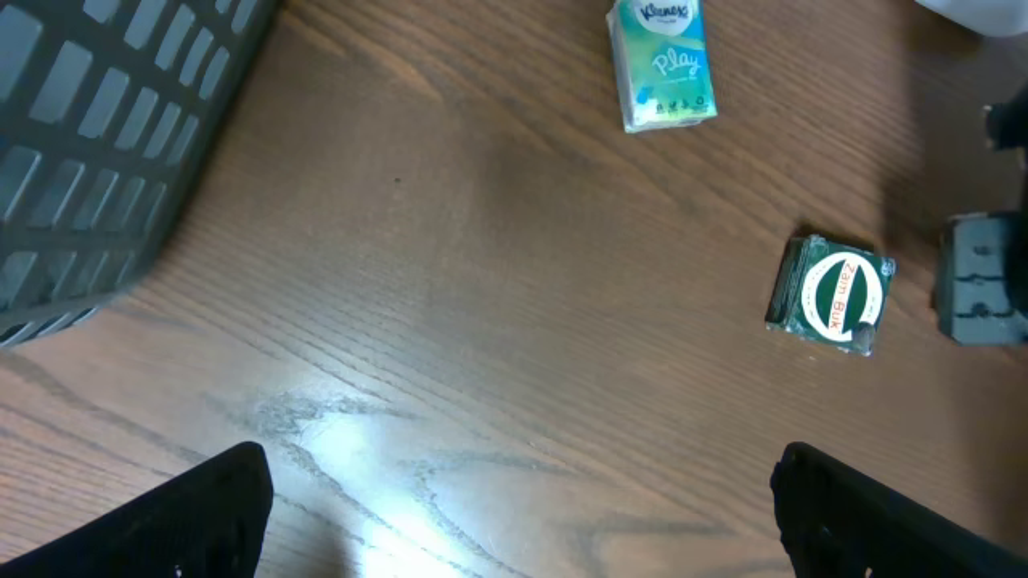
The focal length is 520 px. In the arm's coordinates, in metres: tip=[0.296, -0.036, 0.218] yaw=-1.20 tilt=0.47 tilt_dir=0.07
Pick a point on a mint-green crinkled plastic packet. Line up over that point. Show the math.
Mint-green crinkled plastic packet: pixel (665, 89)
Where the gripper would land: (461, 340)
Gap right in the image ≈ 0.115 m
Gap up in the image ≈ 0.149 m
Image right, in the arm's axes = (cos(yaw), sin(yaw)) = (cos(-1.20), sin(-1.20)) = (0.362, -0.932)
Image up, in the arm's axes = (-sin(yaw), cos(yaw)) = (0.932, 0.362)
Move = gap right × image right + gap up × image up = 0.115 × (0.362, -0.932) + 0.149 × (0.932, 0.362) = (0.180, -0.053) m
Goal = tip + move = (0.296, -0.036) + (0.180, -0.053) = (0.476, -0.089) m
Length of the move = √(0.180² + (-0.053)²) = 0.188 m
Lined up already (within 0.02 m)? 0.188 ≥ 0.02, so no
